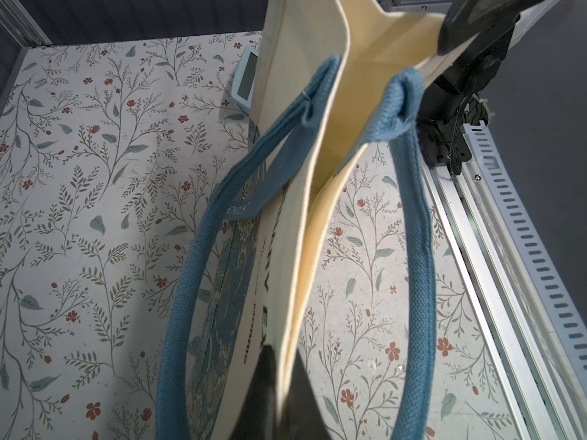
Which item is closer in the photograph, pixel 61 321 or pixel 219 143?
pixel 61 321

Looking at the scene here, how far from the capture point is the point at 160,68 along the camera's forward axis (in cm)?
46.0

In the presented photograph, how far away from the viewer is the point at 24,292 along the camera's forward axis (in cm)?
30.4

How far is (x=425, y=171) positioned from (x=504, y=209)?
120mm

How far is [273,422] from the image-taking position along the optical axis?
0.215 ft

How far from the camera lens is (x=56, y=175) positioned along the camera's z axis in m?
0.368

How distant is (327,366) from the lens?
0.297 meters

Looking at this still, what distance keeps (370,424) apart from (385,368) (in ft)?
0.185

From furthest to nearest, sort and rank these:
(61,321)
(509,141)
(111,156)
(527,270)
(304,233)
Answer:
(509,141)
(111,156)
(527,270)
(61,321)
(304,233)

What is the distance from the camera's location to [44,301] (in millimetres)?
302

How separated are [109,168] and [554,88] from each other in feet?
2.611

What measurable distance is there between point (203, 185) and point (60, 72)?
38.1cm

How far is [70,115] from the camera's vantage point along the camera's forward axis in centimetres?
41.1

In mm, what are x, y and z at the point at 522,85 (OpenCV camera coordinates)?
(423, -234, 482)

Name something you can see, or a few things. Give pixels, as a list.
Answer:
- drooping handle (422, 236)

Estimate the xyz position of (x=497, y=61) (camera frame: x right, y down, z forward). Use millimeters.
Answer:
(257, -189, 328)

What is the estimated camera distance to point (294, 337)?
7.4 cm

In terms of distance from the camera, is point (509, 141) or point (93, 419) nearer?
point (93, 419)
